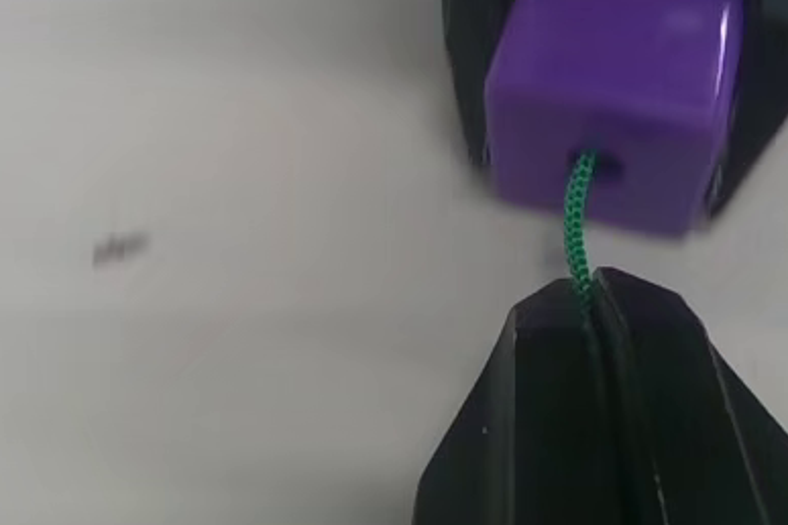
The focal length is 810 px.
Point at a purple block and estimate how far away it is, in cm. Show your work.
Pixel: (620, 80)
Endpoints: (492, 61), (733, 96)
Apparent size = sqrt((733 - 492)^2 + (96 - 61)^2) = 244 px
Physical size ≈ 3.0 cm
Depth = focal length * physical size / apparent size = 810 * 3.0 / 244 = 10.0 cm
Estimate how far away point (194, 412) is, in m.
0.103
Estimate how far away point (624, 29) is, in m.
0.101
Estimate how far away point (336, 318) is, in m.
0.110
